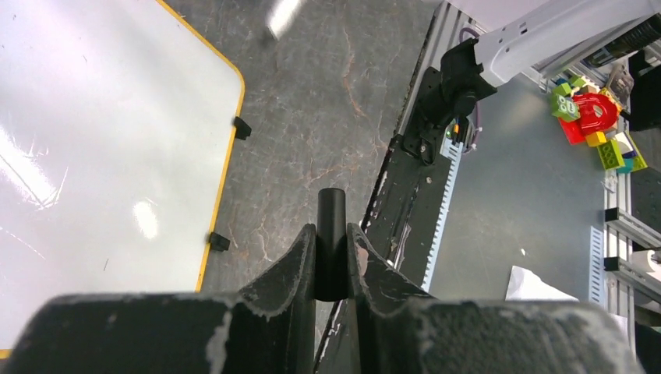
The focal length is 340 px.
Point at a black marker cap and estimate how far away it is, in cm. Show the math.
Position in the image: (331, 214)
Edges: (331, 188), (331, 301)
Size in pixels = 301 - 188 = 113 px
Actual size ≈ 4.2 cm
Depth = focal length · actual size / size in pixels = 340 · 4.2 / 113 = 12.6 cm
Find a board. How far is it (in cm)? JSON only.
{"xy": [101, 117], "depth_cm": 29.7}
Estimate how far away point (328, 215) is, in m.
0.13
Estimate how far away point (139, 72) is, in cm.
33.2
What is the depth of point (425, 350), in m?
0.03
